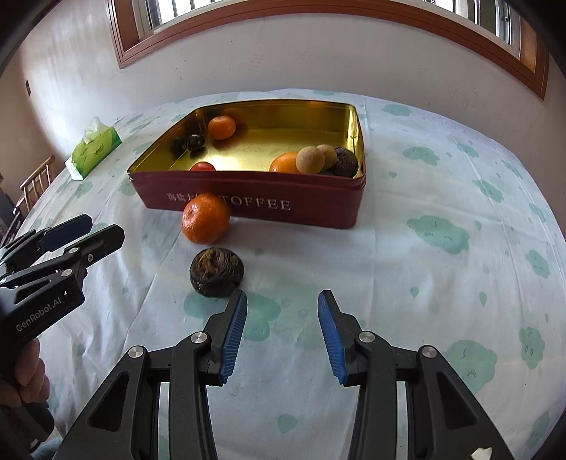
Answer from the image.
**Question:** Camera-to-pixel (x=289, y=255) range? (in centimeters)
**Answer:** Looks like 16.6 cm.

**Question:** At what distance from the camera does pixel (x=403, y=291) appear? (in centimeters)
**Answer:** Around 14.0 cm.

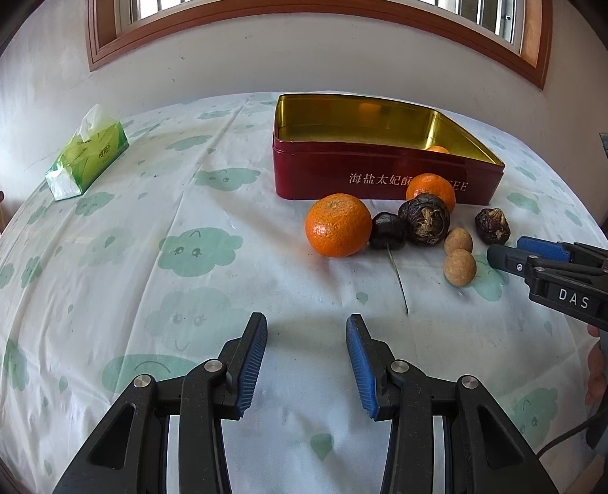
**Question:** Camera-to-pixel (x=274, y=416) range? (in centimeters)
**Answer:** Looks like 9.4 cm.

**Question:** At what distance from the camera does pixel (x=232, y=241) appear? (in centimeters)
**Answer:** Around 16.7 cm.

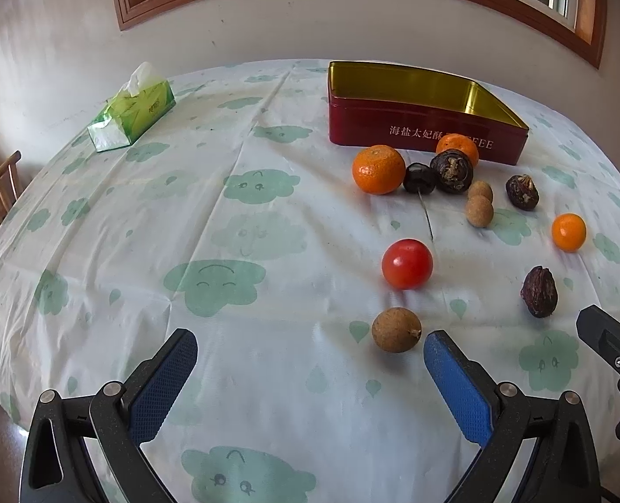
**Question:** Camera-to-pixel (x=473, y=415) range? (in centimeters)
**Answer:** Looks like 6.0 cm.

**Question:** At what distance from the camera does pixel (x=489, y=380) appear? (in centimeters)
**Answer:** Around 6.6 cm.

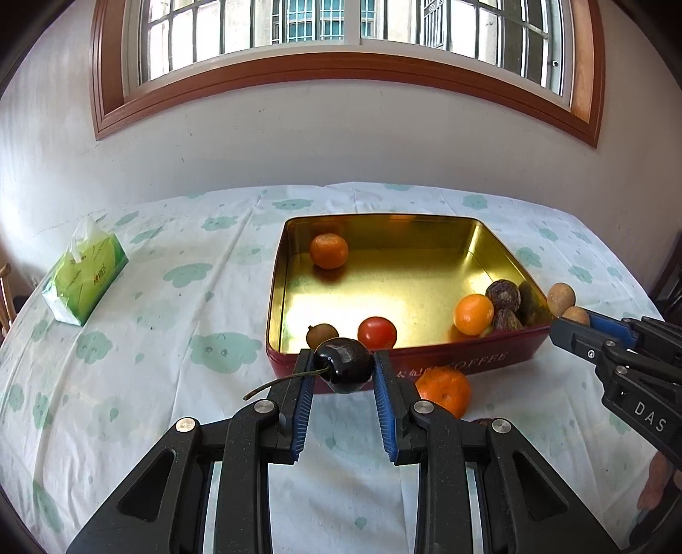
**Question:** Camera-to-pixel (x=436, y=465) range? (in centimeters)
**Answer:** Looks like 5.0 cm.

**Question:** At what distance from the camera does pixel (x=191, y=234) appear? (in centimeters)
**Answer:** Around 35.1 cm.

